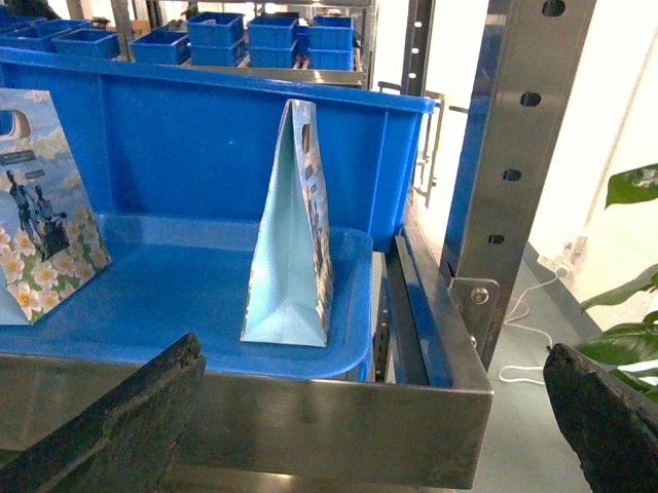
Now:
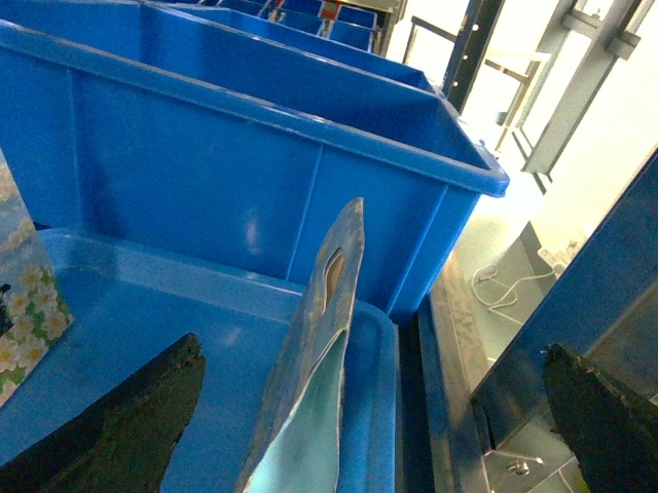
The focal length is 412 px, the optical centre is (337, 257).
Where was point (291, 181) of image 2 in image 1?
[269, 132]
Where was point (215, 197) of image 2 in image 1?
[213, 158]
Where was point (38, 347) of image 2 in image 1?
[88, 268]
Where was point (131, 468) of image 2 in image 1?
on the gripper
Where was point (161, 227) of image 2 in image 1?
[174, 195]
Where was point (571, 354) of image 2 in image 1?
on the gripper
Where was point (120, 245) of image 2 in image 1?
[143, 216]
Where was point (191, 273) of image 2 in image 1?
[202, 227]
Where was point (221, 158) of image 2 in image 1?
[214, 124]
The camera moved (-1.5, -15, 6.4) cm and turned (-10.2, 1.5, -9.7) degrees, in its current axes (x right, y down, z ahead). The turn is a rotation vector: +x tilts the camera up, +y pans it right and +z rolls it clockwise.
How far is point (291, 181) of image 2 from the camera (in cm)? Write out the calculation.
Same point in image 1: (269, 132)
Lens distortion: small
Without the rotation = (269, 132) rotated by (10.2, -1.5, 9.7) degrees = (283, 34)
Parallax in y = 34 - 181 = -147 px
Pixels from centre = 34 - 257 = -223 px
Depth = (focal length * move down - pixels from centre * move ahead) / parallax = (412 * (-15) - (-223) * 6.4) / (-147) = (-6180 - (-1427.2)) / (-147) = -4752.8 / (-147) = 32.3 cm
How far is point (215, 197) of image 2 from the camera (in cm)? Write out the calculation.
Same point in image 1: (213, 158)
Lens distortion: small
Without the rotation = (213, 158) rotated by (10.2, -1.5, 9.7) degrees = (219, 53)
Parallax in y = 53 - 197 = -144 px
Pixels from centre = 53 - 257 = -204 px
Depth = (focal length * move down - pixels from centre * move ahead) / parallax = (412 * (-15) - (-204) * 6.4) / (-144) = (-6180 - (-1305.6)) / (-144) = -4874.4 / (-144) = 33.8 cm
